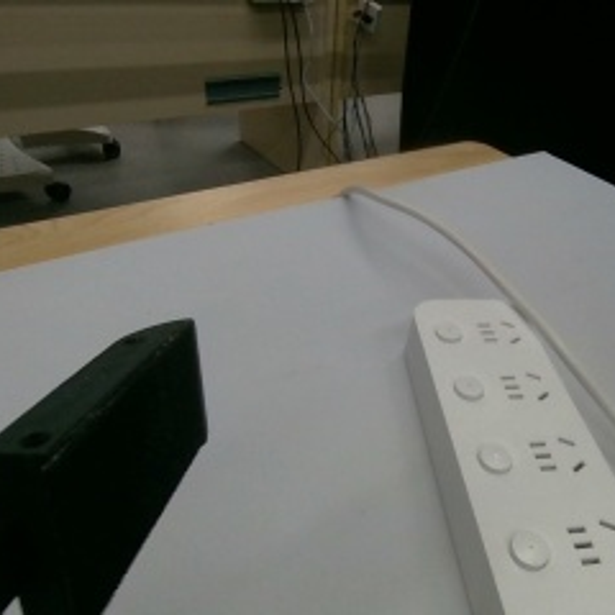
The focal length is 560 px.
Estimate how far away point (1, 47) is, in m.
1.096
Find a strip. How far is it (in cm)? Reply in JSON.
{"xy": [529, 472], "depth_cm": 23.3}
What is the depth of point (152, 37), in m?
1.237
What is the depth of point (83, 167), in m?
1.711
